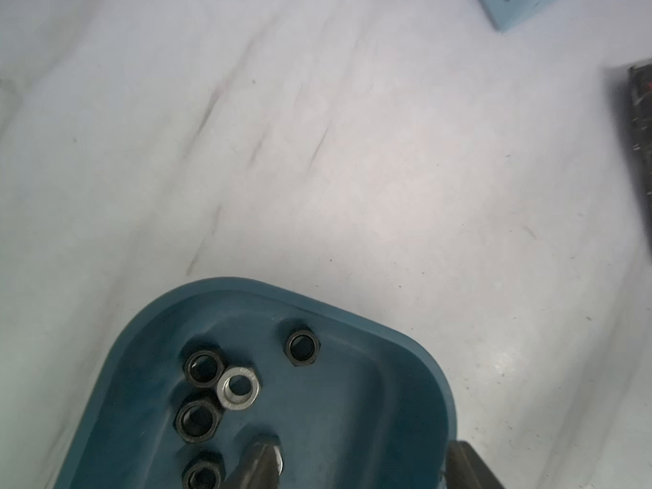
Q1. How far do I need to slide sideways to line up with the black nuts at (198, 421)? Tell me briefly.
A1. 8.8 centimetres left or so.

Q2. how far ahead of the gripper tips is the black nuts at (198, 421) along its axis
Tell me briefly.
A2. The black nuts at (198, 421) is 6.6 centimetres ahead.

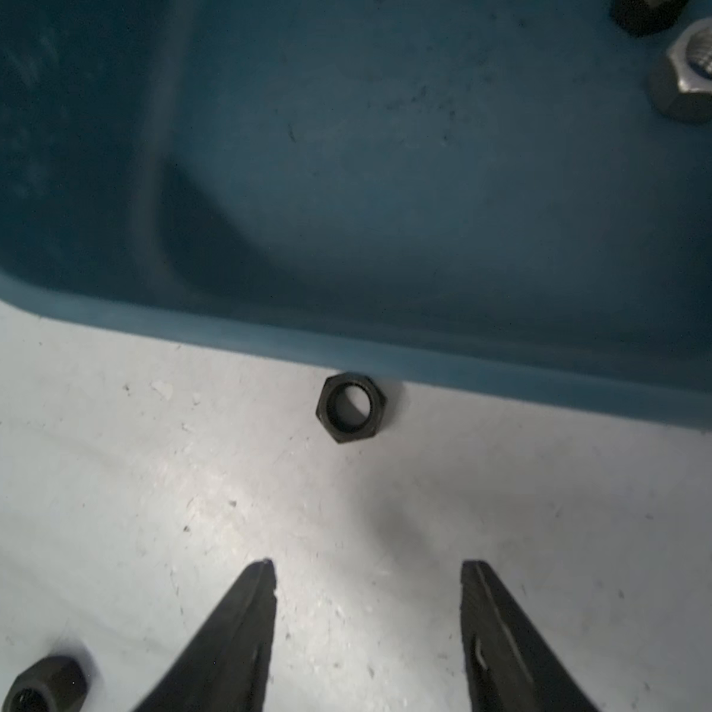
Q3. How far do I need to slide sideways to line up with the black nut at (350, 406)? Tell me briefly.
A3. 0.7 centimetres left or so.

Q4. how far ahead of the gripper tips is the black nut at (350, 406) along its axis
Tell me briefly.
A4. The black nut at (350, 406) is 5.1 centimetres ahead.

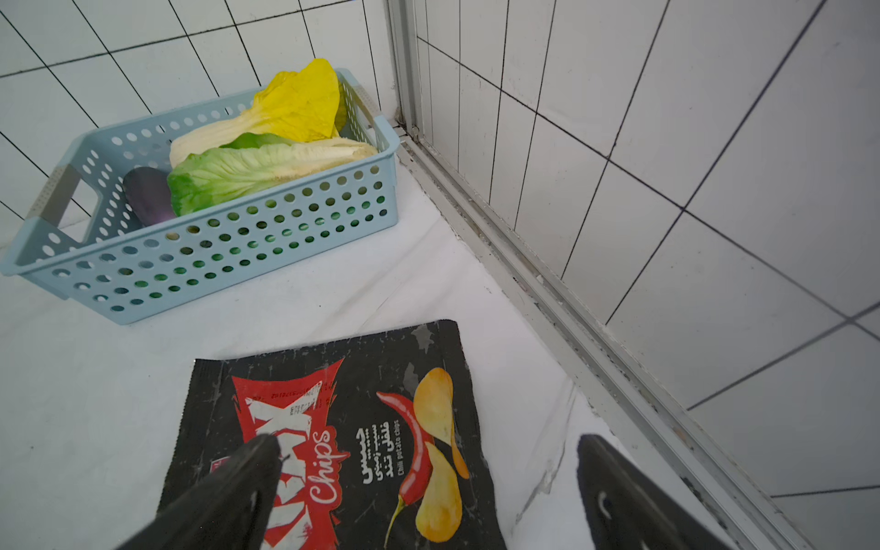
Q5. How far do I need to slide sideways to line up with the black chilli chips bag at (332, 429)? Tell me briefly.
A5. 6.2 centimetres left or so.

Q6. how far ahead of the gripper tips is the aubergine at (148, 195) along its axis
Tell me briefly.
A6. The aubergine at (148, 195) is 24.9 centimetres ahead.

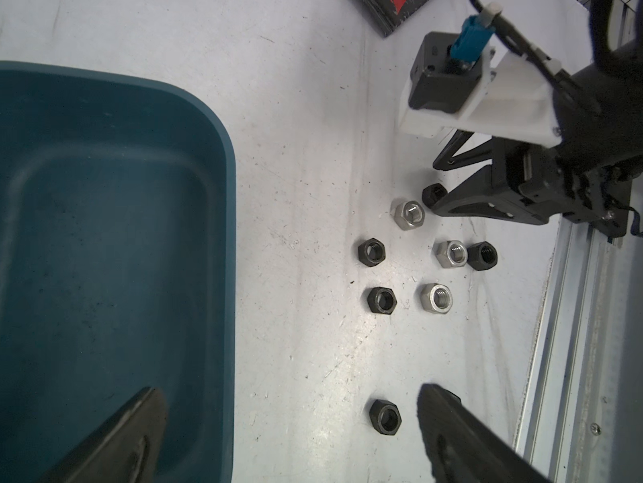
Q7. How far do I need to slide sideways to line up with the lone black nut at (384, 417)? Tell me briefly.
A7. 8.0 centimetres right or so.

Q8. how far ahead of the gripper tips is the storage box at (71, 250) along its axis
Tell me briefly.
A8. The storage box at (71, 250) is 10.2 centimetres ahead.

